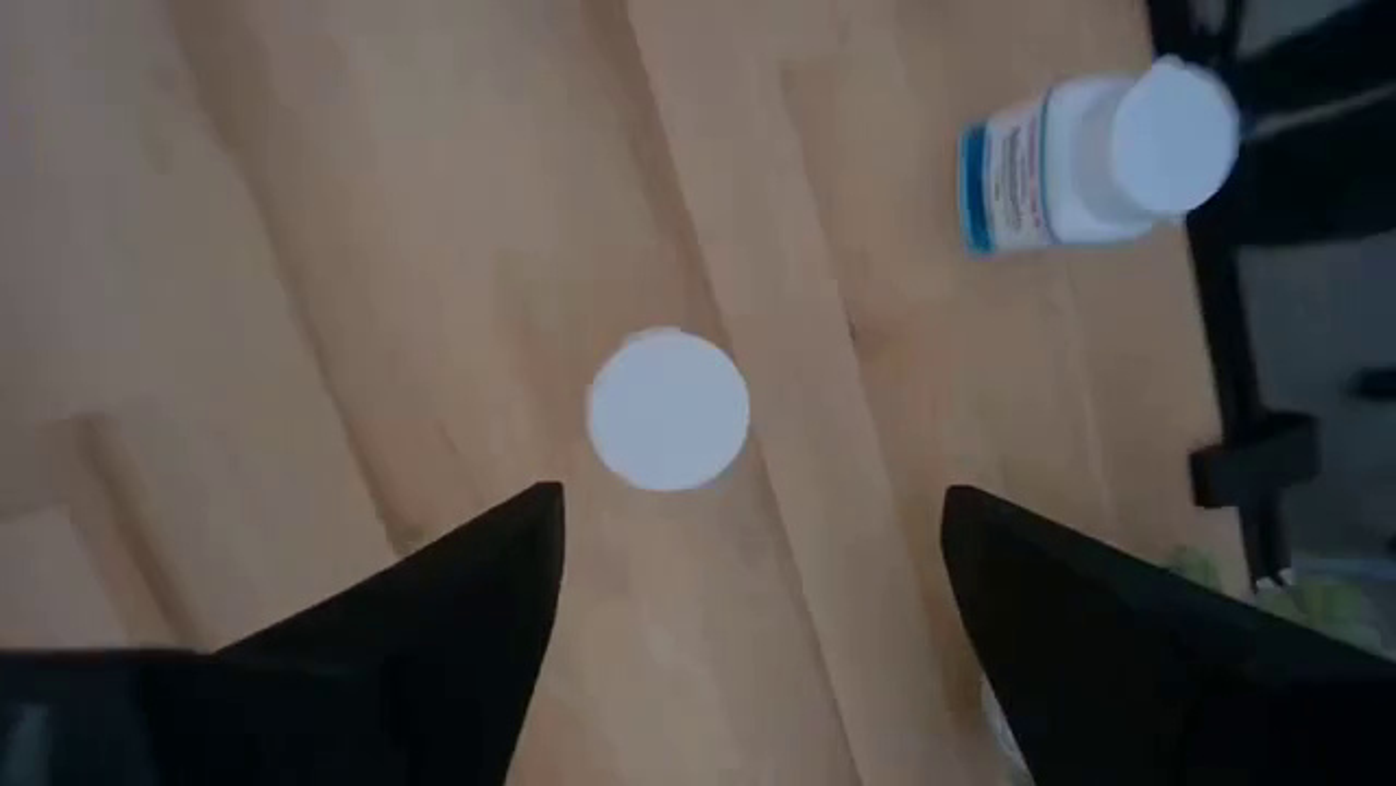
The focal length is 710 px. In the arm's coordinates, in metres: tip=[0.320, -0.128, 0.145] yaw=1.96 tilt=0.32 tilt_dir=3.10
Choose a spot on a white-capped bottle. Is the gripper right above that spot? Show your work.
White-capped bottle: pixel (670, 409)
Where the gripper would land: (696, 448)
Gap right in the image ≈ -0.007 m
Gap up in the image ≈ 0.012 m
Image right, in the arm's axes = (cos(yaw), sin(yaw)) = (cos(1.96), sin(1.96)) = (-0.379, 0.925)
Image up, in the arm's axes = (-sin(yaw), cos(yaw)) = (-0.925, -0.379)
Move = gap right · image right + gap up · image up = -0.007 · (-0.379, 0.925) + 0.012 · (-0.925, -0.379) = (-0.008, -0.011) m
New position = tip + move = (0.320, -0.128) + (-0.008, -0.011) = (0.312, -0.139) m
Distance to move = √((-0.008)² + (-0.011)²) = 0.014 m
Lined up (within 0.02 m)? 0.014 < 0.02, so yes
